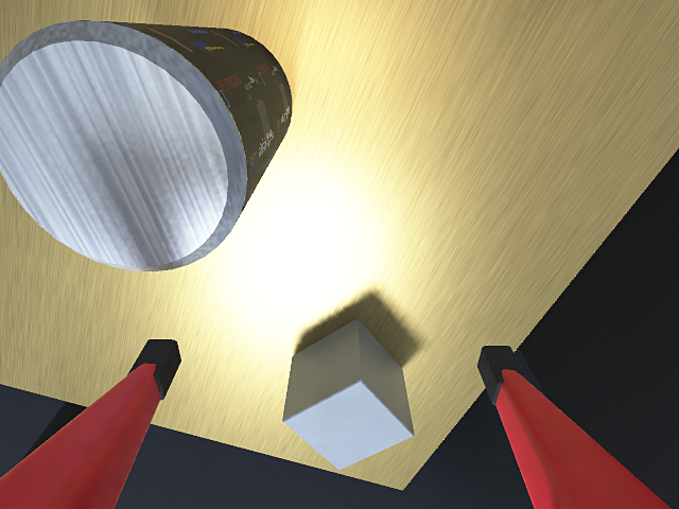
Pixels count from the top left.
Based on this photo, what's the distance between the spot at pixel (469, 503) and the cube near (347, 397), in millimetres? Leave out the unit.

2118

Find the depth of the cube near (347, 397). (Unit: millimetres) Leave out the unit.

233

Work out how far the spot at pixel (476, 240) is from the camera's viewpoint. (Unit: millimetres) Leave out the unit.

249

